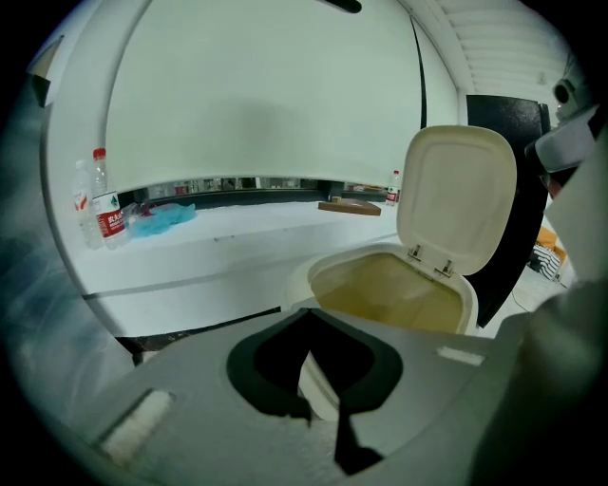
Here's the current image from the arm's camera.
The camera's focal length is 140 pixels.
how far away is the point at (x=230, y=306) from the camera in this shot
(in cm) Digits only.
36.6
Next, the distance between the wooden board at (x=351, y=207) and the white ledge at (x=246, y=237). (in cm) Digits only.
39.7
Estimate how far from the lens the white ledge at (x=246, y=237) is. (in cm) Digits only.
30.6
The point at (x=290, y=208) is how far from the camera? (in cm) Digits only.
52.8
